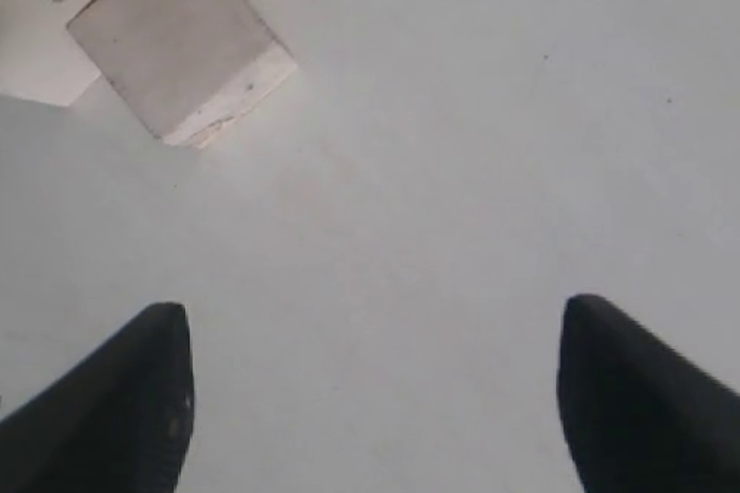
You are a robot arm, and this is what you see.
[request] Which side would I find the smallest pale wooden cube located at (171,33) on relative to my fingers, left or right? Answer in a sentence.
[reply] With respect to the fingers, the smallest pale wooden cube located at (171,33) is located on the left.
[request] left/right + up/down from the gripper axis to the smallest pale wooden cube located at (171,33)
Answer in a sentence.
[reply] It's 5.0 cm to the left and 3.7 cm up in the gripper's frame.
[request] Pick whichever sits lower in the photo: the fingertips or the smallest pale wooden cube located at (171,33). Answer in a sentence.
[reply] In the photo, the fingertips appear lower than the smallest pale wooden cube located at (171,33).
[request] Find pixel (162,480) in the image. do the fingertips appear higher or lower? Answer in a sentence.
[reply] In the image, the fingertips appear higher than pixel (162,480).
